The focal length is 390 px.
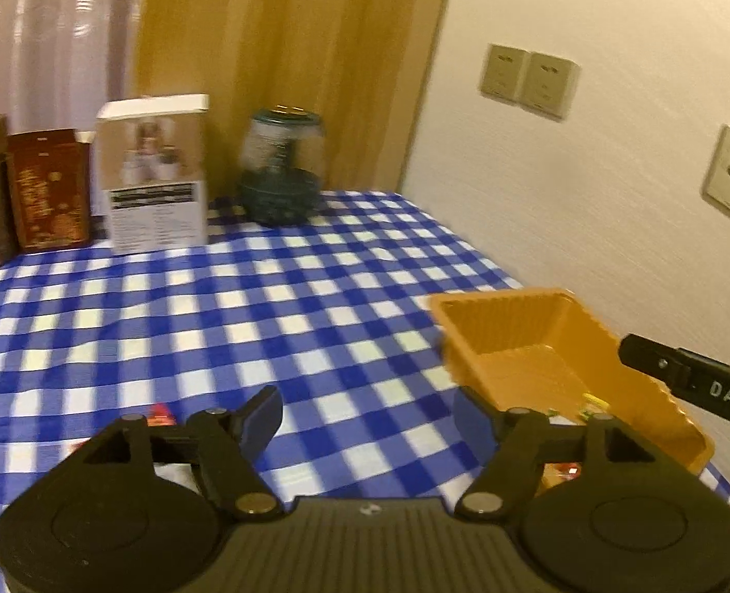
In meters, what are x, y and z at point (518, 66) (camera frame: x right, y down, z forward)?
(0.230, -0.346, 0.473)

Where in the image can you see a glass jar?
(282, 166)

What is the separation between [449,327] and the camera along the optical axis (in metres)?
0.323

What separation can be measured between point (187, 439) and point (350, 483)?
20.4 centimetres

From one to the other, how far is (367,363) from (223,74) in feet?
1.525

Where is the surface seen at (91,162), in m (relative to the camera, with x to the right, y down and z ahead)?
(-0.364, -0.179, 0.395)

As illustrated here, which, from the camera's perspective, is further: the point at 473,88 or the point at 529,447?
the point at 473,88

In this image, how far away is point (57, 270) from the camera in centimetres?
37.4

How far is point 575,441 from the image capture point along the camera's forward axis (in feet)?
0.262

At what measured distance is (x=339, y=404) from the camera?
1.040 ft

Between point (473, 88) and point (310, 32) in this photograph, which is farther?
point (473, 88)

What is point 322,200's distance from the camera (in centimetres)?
66.7

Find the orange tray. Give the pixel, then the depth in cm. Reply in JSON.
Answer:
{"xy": [643, 385], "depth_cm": 31.6}

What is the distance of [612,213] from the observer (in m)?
0.406

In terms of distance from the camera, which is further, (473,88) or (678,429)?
(473,88)

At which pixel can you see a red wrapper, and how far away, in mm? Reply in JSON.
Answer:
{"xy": [160, 411], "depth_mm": 255}

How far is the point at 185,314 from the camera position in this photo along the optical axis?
0.370 m

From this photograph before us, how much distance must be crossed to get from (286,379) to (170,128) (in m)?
0.310

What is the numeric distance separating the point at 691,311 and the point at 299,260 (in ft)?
1.628

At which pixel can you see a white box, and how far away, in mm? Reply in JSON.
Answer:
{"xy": [155, 171], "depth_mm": 393}

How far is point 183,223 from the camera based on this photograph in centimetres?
44.9
